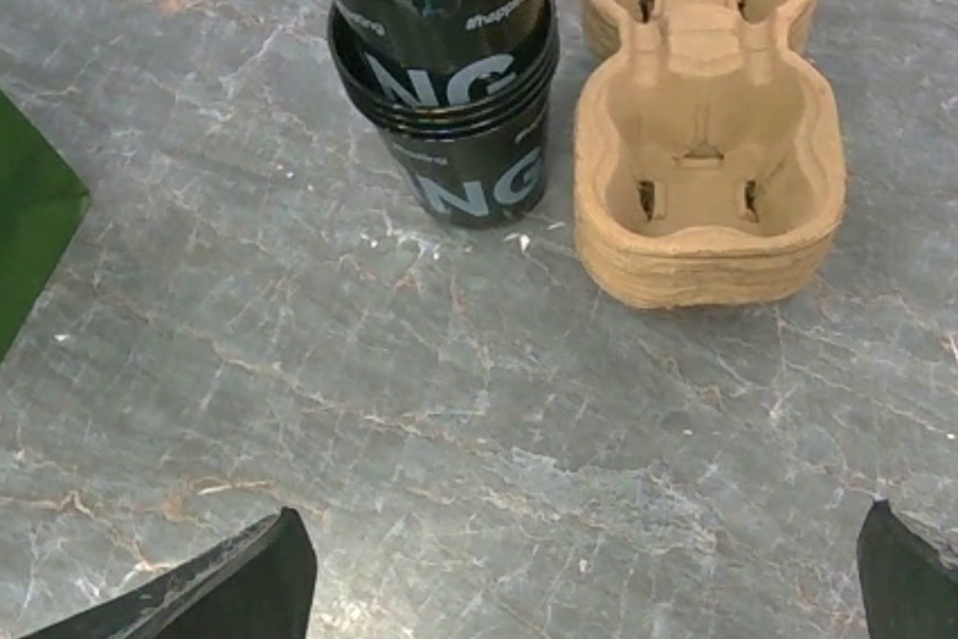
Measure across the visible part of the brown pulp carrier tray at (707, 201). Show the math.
True size ≈ 10.0 cm
Edge pixels: (583, 94), (830, 94)
Size in pixels = 830 - 583 = 247 px
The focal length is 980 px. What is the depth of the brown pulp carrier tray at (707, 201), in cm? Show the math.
Distance = focal length · true size / size in pixels = 980 · 10.0 / 247 = 39.7 cm
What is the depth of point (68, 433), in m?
0.437
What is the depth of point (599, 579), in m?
0.406
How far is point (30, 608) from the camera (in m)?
0.409
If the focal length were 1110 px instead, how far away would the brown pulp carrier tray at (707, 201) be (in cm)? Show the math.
Distance = focal length · true size / size in pixels = 1110 · 10.0 / 247 = 44.9 cm
